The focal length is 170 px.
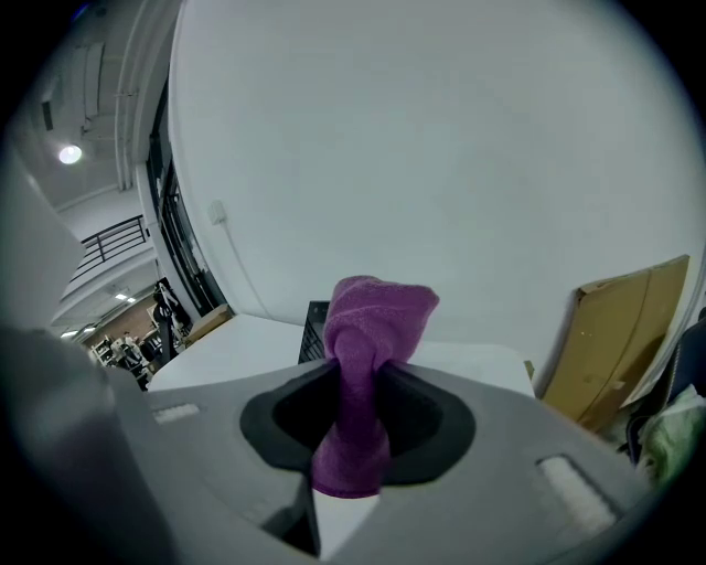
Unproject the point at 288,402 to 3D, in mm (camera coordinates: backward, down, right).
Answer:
(-57, 51, -27)

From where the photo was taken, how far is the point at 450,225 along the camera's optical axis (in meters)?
0.29

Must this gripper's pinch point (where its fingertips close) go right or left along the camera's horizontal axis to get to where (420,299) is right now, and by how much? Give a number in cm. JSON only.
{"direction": "right", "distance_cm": 5.0}

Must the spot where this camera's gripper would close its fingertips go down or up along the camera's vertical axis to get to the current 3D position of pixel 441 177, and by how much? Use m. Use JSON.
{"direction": "up", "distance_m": 0.242}

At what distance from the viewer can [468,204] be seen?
257 mm

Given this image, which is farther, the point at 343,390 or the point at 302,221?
the point at 302,221

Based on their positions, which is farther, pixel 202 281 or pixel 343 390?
pixel 202 281

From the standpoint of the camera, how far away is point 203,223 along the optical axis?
0.68m

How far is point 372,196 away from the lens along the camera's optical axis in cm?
32.8

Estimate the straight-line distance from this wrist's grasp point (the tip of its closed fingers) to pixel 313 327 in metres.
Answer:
0.18

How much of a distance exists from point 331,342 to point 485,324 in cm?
41.2

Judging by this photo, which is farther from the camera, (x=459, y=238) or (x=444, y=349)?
(x=459, y=238)

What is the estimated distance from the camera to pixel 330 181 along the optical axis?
349mm

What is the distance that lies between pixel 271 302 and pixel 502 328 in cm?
79.5

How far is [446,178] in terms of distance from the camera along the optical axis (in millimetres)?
254

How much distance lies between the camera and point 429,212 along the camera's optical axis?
11.62 inches

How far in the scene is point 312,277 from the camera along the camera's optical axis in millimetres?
498

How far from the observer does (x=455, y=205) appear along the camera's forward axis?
26.9 cm

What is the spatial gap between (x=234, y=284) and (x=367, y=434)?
0.93 m

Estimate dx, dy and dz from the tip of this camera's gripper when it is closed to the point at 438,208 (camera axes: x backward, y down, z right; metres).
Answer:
(-0.178, -0.191, 0.169)

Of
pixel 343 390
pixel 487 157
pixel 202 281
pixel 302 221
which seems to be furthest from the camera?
pixel 202 281

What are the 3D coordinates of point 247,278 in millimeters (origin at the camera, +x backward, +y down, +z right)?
(-680, -6, -480)

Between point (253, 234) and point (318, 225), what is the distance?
30.6 cm

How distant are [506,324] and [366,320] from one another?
1.399 ft

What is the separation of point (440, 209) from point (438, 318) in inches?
10.03

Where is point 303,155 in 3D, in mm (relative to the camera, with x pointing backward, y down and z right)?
(-343, -306, -122)

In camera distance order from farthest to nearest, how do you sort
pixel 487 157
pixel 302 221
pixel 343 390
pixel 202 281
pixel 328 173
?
pixel 202 281
pixel 302 221
pixel 328 173
pixel 487 157
pixel 343 390
